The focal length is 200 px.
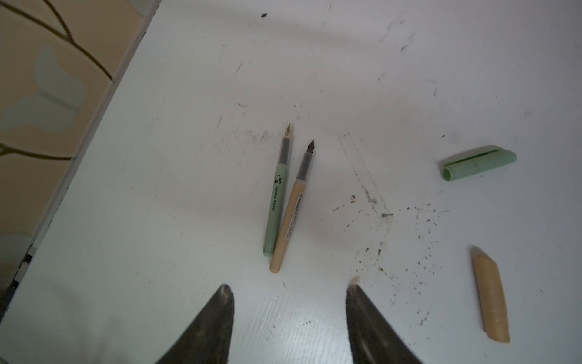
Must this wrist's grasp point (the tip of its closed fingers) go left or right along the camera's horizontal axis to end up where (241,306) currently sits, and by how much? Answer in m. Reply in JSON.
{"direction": "left", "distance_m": 0.046}

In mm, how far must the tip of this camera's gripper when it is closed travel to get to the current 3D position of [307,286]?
98

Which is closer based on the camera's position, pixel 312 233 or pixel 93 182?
pixel 312 233

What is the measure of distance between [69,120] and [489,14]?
49.8cm

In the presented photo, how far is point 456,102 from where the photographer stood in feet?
0.656

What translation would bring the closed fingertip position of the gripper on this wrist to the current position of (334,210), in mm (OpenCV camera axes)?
(42, -24, 99)

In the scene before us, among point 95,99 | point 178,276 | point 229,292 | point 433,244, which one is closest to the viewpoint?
point 229,292

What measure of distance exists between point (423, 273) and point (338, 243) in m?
0.074

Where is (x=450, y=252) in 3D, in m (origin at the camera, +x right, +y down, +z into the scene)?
(0.138, 0.057, 0.175)

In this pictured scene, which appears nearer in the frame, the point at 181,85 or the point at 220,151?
the point at 220,151

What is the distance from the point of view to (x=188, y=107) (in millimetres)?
239

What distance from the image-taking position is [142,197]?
0.737ft

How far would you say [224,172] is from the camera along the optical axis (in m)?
0.217

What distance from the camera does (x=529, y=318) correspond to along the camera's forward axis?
160mm

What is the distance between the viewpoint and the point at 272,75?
9.14 inches

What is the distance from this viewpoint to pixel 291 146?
0.212 metres

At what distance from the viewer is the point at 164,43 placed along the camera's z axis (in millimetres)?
265

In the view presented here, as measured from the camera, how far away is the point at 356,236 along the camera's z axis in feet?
0.614

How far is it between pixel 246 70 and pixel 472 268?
0.944ft

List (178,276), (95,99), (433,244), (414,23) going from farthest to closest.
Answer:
(95,99) → (414,23) → (178,276) → (433,244)

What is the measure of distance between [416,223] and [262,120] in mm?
179

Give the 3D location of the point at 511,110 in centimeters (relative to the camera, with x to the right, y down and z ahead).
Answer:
(21.0, -6.2, 19.2)

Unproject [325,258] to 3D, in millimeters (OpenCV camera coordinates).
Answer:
(32, 67, 187)

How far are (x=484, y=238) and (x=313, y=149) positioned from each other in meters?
0.166

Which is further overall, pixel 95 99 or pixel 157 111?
pixel 95 99

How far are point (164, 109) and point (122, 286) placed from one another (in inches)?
7.36

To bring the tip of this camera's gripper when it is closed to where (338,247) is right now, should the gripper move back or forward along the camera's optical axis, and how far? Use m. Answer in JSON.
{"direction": "forward", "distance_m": 0.092}
